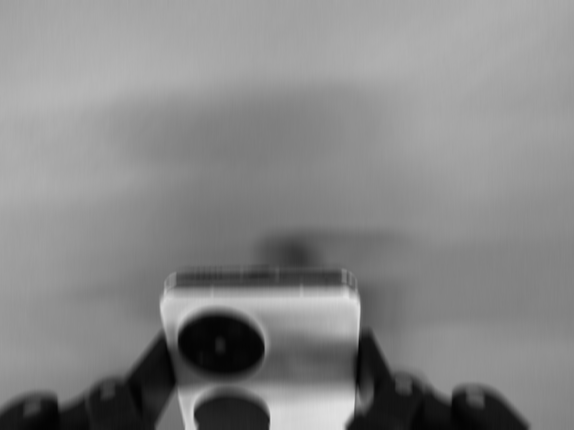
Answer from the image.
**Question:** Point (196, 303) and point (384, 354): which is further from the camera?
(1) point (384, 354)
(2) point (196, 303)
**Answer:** (1) point (384, 354)

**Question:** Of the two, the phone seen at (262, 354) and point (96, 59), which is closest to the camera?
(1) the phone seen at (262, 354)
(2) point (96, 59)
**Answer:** (1) the phone seen at (262, 354)

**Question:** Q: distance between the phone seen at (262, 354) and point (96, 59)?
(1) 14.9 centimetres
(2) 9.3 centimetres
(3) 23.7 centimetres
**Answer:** (1) 14.9 centimetres

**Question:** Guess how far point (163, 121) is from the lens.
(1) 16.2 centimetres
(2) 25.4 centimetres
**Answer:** (1) 16.2 centimetres

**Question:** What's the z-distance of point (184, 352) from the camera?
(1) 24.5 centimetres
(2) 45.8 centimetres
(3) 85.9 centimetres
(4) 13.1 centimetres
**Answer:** (4) 13.1 centimetres

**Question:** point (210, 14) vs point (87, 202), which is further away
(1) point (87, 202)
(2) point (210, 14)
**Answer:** (1) point (87, 202)

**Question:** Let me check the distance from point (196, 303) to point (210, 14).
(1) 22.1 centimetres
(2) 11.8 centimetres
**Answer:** (2) 11.8 centimetres

